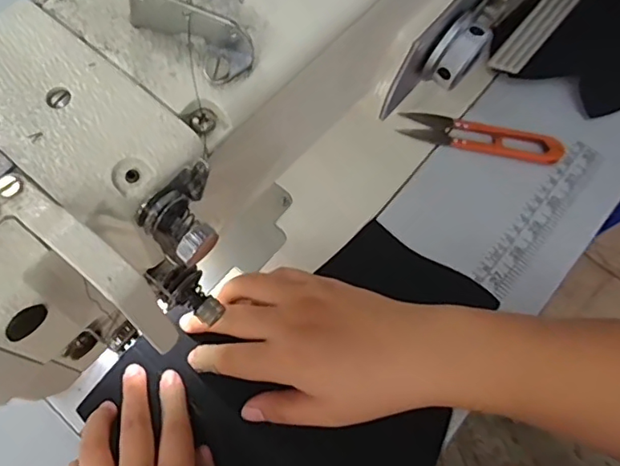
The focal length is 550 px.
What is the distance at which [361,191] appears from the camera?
1.385 ft

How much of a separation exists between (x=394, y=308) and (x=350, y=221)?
9.5 centimetres

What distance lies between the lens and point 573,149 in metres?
0.456

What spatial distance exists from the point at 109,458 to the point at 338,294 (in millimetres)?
162

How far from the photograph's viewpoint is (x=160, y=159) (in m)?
0.165

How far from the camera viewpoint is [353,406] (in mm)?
318

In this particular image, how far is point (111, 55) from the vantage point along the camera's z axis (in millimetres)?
174

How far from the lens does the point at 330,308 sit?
32.4 cm

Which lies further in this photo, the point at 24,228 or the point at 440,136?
the point at 440,136

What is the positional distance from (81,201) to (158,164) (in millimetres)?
26

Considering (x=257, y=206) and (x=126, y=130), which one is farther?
(x=257, y=206)

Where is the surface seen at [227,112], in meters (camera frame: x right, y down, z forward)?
(-0.027, -0.039, 0.177)

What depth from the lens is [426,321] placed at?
12.98 inches

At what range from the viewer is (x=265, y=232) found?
400 millimetres

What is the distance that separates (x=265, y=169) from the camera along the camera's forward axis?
0.409 meters

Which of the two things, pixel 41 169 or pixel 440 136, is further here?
pixel 440 136

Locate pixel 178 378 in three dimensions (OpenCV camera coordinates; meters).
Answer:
(-0.085, 0.094, 0.349)

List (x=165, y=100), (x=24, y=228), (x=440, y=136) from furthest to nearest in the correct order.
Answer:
(x=440, y=136), (x=165, y=100), (x=24, y=228)

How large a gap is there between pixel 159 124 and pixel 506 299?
306 mm

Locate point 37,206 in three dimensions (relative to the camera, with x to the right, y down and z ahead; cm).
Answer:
(-8.0, -0.8, 15.3)

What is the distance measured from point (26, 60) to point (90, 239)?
0.245 ft

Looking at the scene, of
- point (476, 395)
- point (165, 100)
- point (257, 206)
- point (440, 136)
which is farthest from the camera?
point (440, 136)
